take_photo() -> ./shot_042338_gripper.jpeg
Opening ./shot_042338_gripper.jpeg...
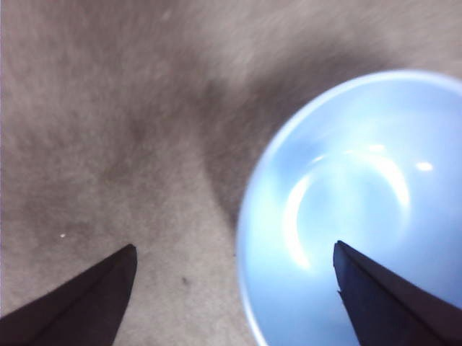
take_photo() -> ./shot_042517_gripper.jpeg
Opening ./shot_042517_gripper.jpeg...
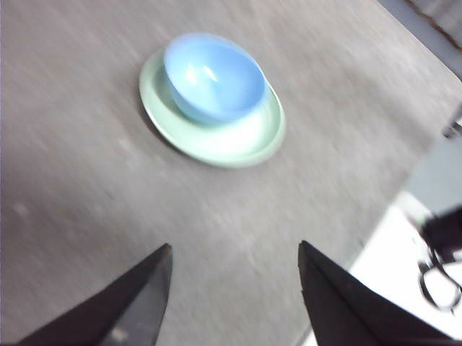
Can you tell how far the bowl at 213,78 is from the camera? 0.485 m
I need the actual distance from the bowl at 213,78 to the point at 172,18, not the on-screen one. 0.134 m
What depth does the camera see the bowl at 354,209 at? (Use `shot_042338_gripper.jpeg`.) 0.170 m
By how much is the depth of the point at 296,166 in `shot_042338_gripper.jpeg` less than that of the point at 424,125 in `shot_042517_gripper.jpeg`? 0.497 m
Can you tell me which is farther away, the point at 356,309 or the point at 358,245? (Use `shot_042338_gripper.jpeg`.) the point at 358,245
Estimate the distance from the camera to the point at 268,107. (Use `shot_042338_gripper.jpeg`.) 0.173 m
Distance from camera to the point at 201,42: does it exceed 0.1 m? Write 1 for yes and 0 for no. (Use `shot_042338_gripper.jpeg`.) 1
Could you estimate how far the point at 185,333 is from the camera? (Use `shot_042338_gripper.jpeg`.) 0.168 m
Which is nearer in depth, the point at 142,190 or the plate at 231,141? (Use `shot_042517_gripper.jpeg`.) the point at 142,190
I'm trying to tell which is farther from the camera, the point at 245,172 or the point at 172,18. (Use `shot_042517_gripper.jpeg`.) the point at 172,18
